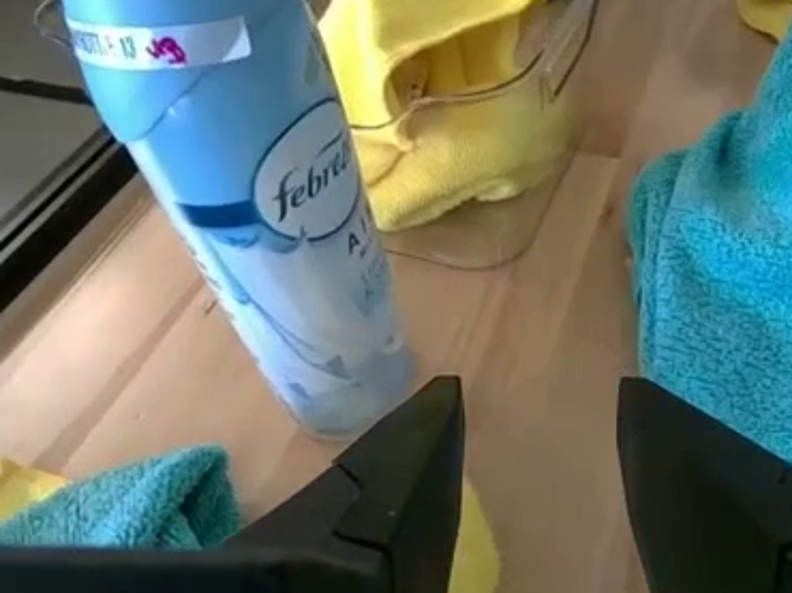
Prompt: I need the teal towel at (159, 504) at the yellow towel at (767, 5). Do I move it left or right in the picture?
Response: right

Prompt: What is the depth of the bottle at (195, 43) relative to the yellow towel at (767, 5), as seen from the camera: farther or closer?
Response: closer

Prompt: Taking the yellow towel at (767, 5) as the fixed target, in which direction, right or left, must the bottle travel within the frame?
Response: right

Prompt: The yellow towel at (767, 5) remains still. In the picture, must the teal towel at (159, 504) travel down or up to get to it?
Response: up

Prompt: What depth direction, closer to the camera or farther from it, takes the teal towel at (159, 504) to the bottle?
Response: closer

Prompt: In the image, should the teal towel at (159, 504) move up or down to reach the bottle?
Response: up

